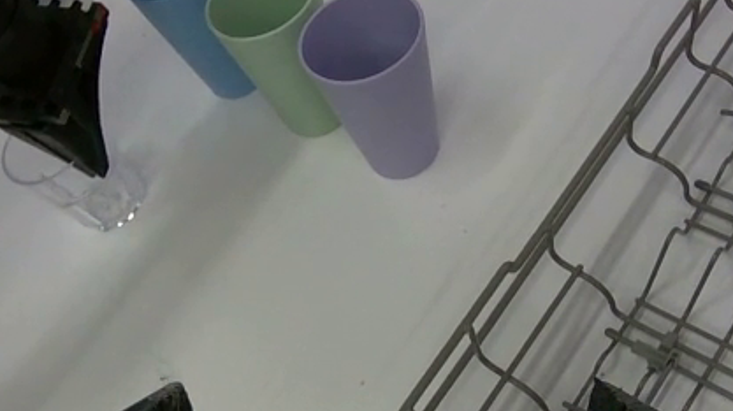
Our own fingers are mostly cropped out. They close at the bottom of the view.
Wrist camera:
The along-axis distance from the fingertips to the upended lilac cup seen at <364, 48> works out to 39.3 centimetres.
To line up with the upended lilac cup seen at <364, 48>, the gripper must shift left.
